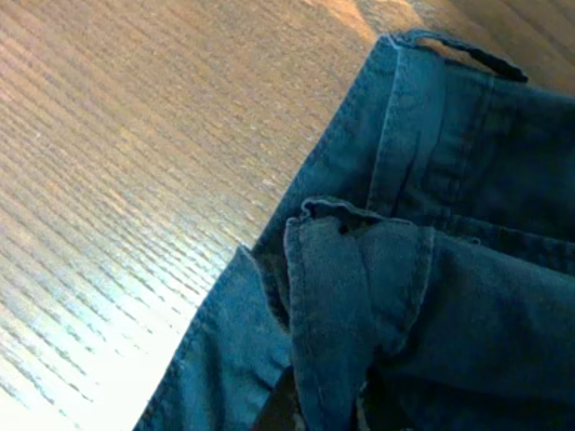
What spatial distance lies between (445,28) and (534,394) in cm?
13.6

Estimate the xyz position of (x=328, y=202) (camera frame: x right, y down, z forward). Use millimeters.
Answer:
(15, -5, 167)

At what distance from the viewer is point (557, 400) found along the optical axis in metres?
0.150

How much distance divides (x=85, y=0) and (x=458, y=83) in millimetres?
141

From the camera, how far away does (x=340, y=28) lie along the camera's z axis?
18.2cm

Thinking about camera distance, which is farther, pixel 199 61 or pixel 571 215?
pixel 199 61

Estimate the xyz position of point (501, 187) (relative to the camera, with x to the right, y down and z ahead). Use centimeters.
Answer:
(7.7, -1.0, 16.6)

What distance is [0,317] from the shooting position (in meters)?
0.182

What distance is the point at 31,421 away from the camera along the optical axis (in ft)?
0.589

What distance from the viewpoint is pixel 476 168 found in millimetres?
167

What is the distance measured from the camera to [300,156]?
0.180m

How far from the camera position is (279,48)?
0.183 meters

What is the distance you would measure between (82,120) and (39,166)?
0.075 feet

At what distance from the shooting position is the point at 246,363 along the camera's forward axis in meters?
0.168

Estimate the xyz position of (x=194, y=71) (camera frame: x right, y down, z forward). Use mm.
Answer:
(-34, -54, 184)

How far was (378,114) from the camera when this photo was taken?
0.169 meters

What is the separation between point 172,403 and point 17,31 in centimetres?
14.7

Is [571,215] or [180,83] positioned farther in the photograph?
[180,83]

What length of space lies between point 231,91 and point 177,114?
22mm

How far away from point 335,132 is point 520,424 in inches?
4.67
